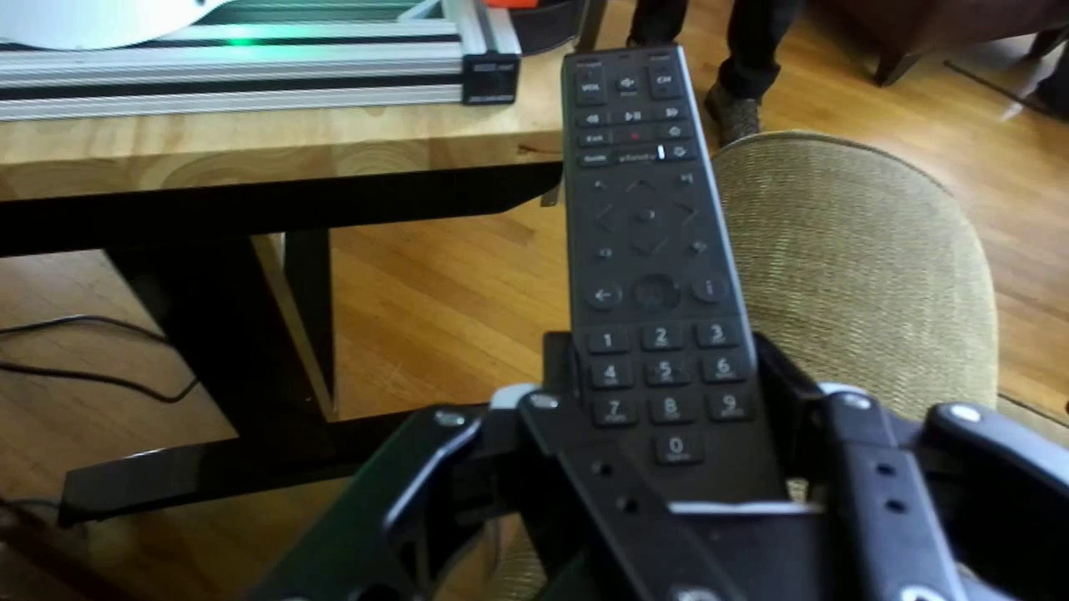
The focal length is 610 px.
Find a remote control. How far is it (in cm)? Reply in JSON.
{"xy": [670, 393], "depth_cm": 14.8}
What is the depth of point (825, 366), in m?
0.339
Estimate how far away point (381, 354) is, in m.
1.106
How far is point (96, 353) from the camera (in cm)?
104.3
